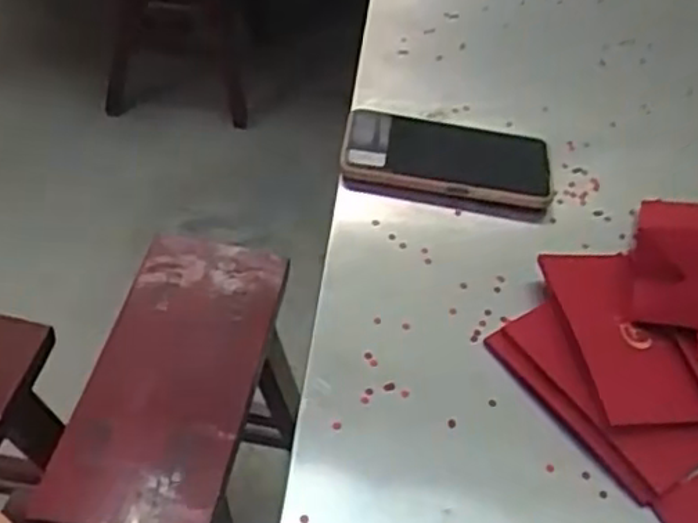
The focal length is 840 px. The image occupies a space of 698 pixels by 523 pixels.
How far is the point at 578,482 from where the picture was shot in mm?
487

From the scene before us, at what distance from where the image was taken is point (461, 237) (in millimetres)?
611

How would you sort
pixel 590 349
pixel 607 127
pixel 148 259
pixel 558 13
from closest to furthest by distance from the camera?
pixel 590 349
pixel 607 127
pixel 558 13
pixel 148 259

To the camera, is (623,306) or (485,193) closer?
(623,306)

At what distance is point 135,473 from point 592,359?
448 mm

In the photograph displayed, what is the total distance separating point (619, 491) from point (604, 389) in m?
0.064

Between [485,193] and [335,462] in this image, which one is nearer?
[335,462]

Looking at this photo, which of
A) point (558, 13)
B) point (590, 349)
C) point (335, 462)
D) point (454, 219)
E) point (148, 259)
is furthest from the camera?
point (148, 259)

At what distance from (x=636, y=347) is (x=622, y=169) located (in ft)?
0.639

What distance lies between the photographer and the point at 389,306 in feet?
1.833

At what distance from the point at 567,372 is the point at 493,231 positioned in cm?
13.1

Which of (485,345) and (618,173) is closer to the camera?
(485,345)

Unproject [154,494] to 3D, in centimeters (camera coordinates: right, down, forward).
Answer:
(-17.4, 20.9, 75.9)

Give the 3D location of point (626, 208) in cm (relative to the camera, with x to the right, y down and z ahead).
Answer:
(22.0, -4.2, 65.3)

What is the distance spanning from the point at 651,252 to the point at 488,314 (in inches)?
4.83

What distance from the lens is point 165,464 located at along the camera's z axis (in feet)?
2.590

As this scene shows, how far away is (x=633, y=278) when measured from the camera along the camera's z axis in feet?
1.853

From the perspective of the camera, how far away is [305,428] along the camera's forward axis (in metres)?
0.488

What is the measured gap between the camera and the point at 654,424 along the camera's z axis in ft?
1.651

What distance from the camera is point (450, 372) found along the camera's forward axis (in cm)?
52.9

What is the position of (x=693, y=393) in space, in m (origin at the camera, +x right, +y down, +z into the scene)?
(0.218, 0.084, 0.520)

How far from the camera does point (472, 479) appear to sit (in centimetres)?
48.2

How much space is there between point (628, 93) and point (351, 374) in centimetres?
40.5
